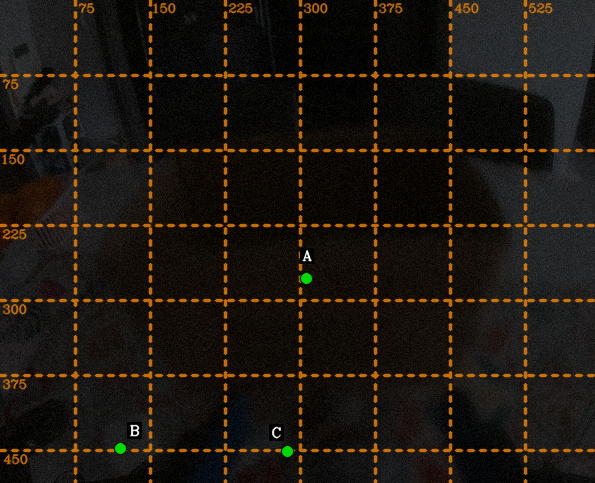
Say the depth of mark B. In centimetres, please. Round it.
Around 20 centimeters.
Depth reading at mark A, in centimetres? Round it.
Around 17 centimeters.
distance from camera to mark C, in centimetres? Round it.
Around 22 centimeters.
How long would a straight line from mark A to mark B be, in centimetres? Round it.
Around 20 centimeters.
